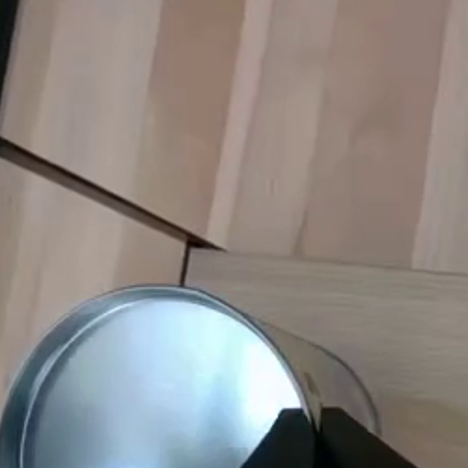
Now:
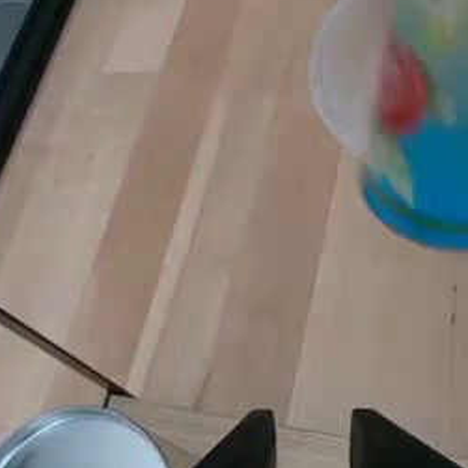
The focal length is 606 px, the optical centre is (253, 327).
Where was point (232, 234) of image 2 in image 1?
[320, 18]
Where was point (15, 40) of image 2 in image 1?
out of view
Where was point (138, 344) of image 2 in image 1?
[216, 180]
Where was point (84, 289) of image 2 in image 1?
[142, 119]
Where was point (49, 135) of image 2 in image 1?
out of view
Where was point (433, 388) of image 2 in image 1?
out of view
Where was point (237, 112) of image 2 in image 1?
out of view
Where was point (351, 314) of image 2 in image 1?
out of view
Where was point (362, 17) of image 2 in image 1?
out of view
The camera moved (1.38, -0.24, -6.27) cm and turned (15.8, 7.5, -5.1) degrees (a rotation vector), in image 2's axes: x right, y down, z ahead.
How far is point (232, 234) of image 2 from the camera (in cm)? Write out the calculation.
Match in image 1: (320, 18)
Lens distortion: small
Without the rotation = (320, 18) rotated by (-15.8, -7.5, 5.1) degrees = (255, 211)
Parallax in x = 255 - 232 = 23 px
Pixels from centre = 255 - 253 = 2 px
Depth = (focal length * move right - pixels from centre * move ahead) / parallax = (606 * 1.38 - 2 * (-6.27)) / 23 = (836.28 - (-12.54)) / 23 = 848.82 / 23 = 36.9 cm
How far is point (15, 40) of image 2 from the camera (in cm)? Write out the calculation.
Match in image 1: out of view, so can't triangulate
Depth by eye: about 46.6 cm
